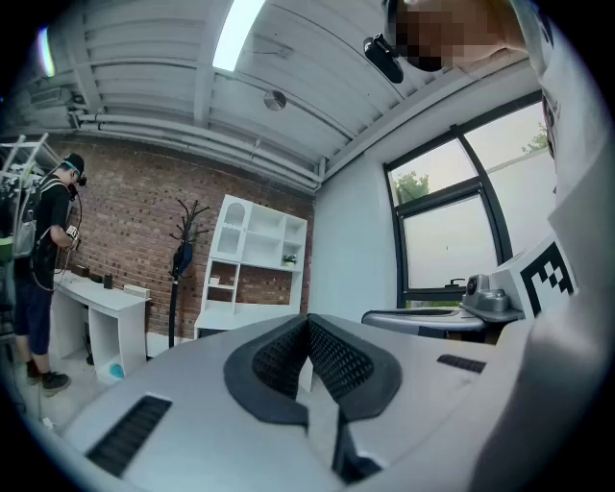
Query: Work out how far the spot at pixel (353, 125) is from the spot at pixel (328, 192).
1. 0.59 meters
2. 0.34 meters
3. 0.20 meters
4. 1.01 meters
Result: 4.
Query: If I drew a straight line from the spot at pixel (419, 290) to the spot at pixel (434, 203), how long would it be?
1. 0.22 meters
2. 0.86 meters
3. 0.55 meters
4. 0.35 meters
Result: 2.
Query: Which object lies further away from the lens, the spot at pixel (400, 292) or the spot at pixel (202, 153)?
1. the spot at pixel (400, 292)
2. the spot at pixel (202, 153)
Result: 2.
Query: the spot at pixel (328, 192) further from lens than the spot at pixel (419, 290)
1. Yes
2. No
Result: 1.
